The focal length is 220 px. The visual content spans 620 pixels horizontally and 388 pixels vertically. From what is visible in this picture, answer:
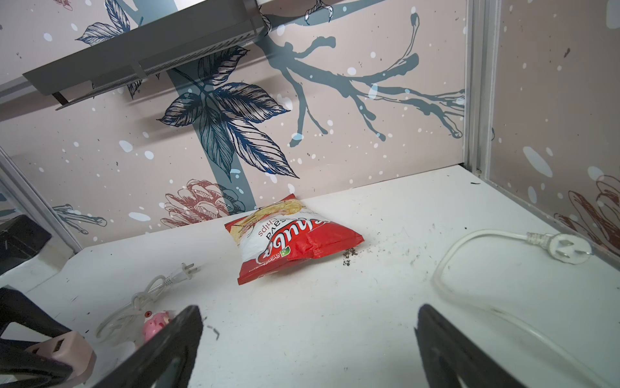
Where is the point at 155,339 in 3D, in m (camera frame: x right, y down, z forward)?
(-0.052, 0.047, 0.073)

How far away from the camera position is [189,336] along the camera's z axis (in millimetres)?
86

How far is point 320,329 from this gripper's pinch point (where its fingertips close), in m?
0.202

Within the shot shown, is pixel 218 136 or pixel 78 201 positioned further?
pixel 78 201

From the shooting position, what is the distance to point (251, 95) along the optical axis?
20.48 inches

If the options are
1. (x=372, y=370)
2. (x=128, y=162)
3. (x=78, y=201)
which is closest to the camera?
(x=372, y=370)

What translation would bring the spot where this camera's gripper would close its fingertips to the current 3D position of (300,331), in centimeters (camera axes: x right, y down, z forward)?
(-1.0, 11.3, 17.5)

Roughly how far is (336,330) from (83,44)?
29.57 inches

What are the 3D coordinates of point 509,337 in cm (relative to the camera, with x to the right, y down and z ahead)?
(19.4, 13.3, 21.0)

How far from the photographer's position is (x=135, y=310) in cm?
37.6

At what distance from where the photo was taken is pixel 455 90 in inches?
18.98

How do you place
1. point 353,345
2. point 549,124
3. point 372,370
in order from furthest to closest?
point 549,124 > point 353,345 > point 372,370

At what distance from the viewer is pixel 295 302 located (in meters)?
0.309

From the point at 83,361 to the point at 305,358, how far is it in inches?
8.81

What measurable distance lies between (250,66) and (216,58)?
7.6 centimetres

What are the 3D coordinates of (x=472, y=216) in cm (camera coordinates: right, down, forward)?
(26.9, 4.0, 35.7)

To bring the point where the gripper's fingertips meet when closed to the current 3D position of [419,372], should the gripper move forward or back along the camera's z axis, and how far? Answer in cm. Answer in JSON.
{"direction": "forward", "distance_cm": 11.1}

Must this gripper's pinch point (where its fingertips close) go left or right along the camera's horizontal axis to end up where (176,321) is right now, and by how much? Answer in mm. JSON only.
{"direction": "left", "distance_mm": 48}

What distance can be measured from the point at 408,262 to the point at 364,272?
0.064 metres

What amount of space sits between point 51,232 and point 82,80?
22.84 inches

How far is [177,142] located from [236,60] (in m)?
0.253

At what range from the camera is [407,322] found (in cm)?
24.6

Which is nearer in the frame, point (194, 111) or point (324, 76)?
point (324, 76)

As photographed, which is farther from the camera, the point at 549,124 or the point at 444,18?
the point at 444,18

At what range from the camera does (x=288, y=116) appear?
534mm

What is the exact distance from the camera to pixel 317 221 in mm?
352

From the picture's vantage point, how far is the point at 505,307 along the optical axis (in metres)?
0.232
